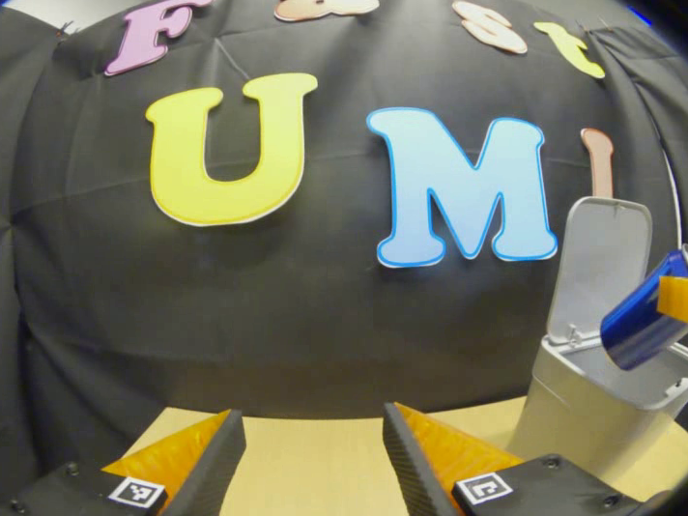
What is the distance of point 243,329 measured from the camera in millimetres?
520

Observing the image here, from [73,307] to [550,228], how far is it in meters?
1.042

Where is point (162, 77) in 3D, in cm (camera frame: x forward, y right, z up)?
(48.3, -37.7, 46.4)

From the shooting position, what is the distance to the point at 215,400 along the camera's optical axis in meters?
0.535

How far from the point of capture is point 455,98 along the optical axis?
0.508 metres

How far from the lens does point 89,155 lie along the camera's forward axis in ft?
1.568

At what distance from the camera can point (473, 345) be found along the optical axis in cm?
53.6

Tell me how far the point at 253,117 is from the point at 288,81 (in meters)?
0.109

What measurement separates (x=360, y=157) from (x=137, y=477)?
1.801ft

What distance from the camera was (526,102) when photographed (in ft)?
1.630

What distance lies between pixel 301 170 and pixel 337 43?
350 mm

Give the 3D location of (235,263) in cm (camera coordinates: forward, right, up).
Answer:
(51.2, -18.8, -0.9)

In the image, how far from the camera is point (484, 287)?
530mm

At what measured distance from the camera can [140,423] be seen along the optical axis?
531 millimetres

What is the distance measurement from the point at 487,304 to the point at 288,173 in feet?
1.467

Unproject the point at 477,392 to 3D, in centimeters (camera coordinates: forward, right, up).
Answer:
(55.2, 29.1, -31.3)

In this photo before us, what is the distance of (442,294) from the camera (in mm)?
525

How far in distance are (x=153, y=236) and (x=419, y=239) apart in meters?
0.484
